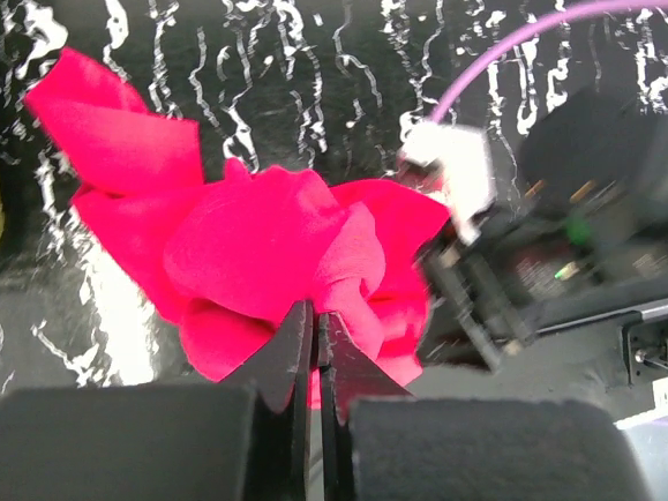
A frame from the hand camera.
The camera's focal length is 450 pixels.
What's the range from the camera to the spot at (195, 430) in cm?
~3.2 cm
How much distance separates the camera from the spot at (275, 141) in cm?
~39.6 cm
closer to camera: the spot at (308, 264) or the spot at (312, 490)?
the spot at (312, 490)
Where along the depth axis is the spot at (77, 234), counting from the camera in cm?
~35.4 cm
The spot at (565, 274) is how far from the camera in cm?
~26.3 cm
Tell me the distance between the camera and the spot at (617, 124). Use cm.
~18.7 cm
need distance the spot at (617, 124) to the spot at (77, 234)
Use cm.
~36.5 cm
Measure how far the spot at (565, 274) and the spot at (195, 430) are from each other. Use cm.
~27.3 cm
